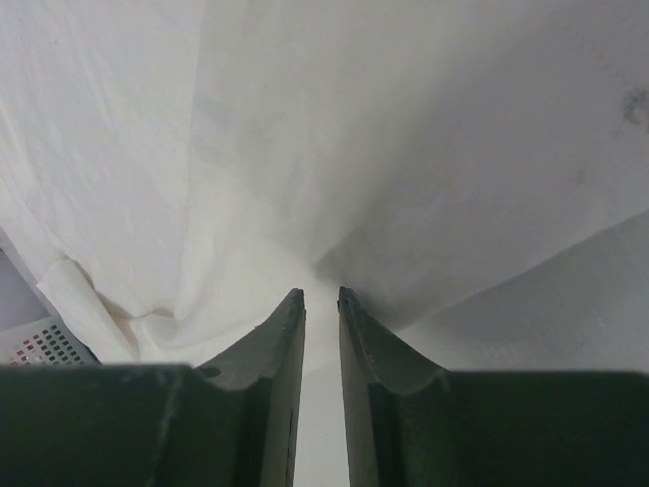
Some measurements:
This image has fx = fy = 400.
- Euclidean pixel (294, 303)–the fabric at (305, 131): 0.057m
- the fabric at (305, 131) depth from viewpoint: 0.131m
- pixel (589, 210) depth: 0.090m
- pixel (399, 210) depth estimate: 0.123m
- pixel (399, 210) / pixel (589, 210) distance: 0.050m
- further back: pixel (565, 69) or pixel (371, 280): pixel (371, 280)
